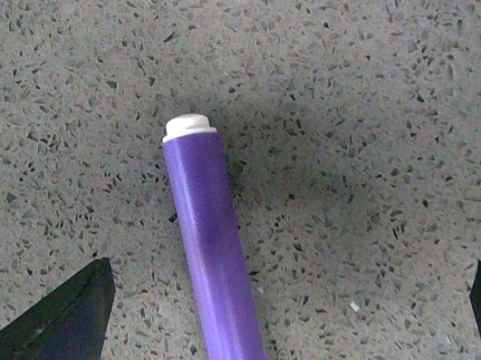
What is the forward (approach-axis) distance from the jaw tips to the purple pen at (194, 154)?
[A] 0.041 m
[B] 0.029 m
[B] 0.029 m
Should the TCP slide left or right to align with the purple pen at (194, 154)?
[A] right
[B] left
[B] left
